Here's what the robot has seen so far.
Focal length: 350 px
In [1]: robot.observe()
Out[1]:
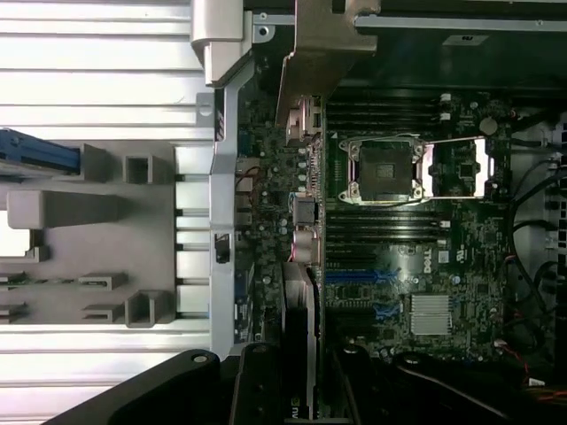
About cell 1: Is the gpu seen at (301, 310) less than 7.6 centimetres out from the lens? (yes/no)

no

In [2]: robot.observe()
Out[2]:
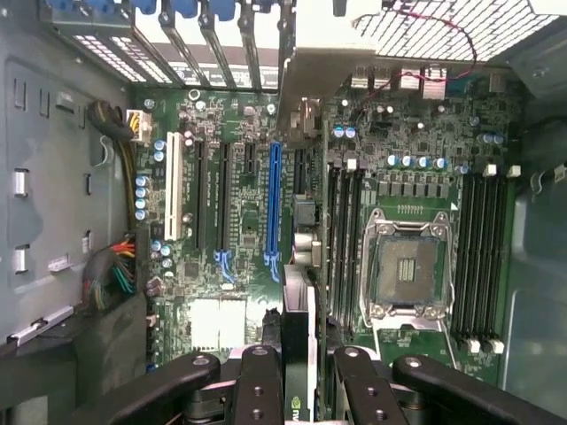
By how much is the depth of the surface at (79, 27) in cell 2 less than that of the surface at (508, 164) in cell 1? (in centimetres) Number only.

21

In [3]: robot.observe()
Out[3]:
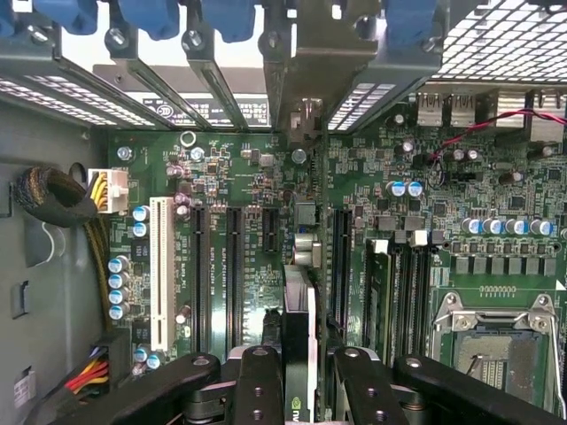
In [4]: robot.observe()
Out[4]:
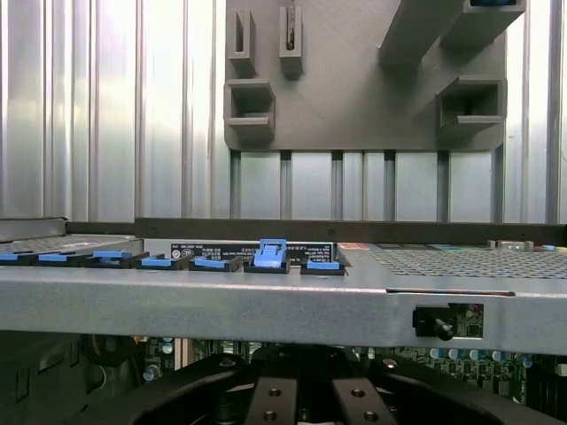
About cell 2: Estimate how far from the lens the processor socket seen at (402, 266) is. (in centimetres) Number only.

30

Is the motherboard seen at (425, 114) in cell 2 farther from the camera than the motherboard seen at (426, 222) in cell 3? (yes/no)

yes

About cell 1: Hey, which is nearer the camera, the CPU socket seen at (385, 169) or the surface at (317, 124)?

surface at (317, 124)

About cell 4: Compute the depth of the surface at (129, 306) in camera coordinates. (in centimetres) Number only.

11

